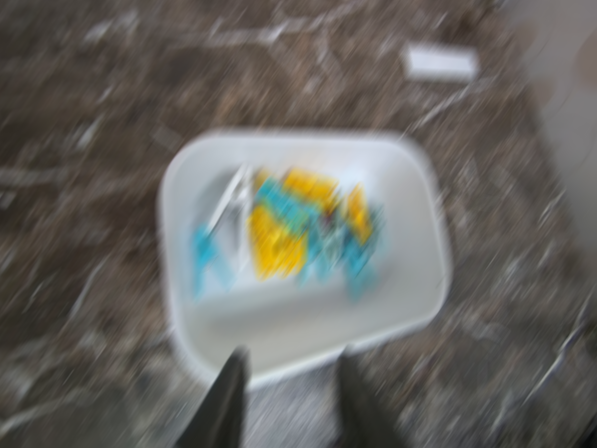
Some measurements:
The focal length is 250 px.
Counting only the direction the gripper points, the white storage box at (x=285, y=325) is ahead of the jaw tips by one hundred seven millimetres.
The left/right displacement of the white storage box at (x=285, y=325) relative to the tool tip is five millimetres left.
